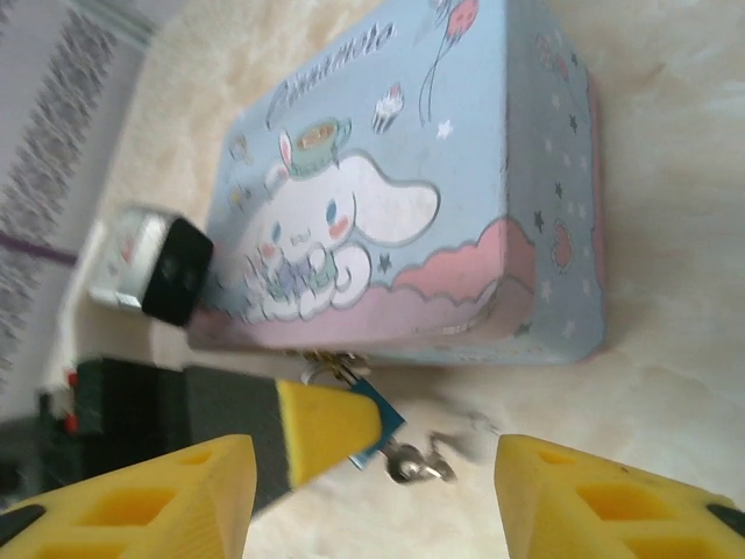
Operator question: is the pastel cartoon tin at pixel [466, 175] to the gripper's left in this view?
No
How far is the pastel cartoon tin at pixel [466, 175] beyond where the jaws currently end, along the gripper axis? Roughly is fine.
5 cm
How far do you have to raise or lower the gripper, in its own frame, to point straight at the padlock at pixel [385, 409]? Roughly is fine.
Down by 4 cm
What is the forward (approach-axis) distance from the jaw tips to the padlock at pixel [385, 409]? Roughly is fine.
7 cm
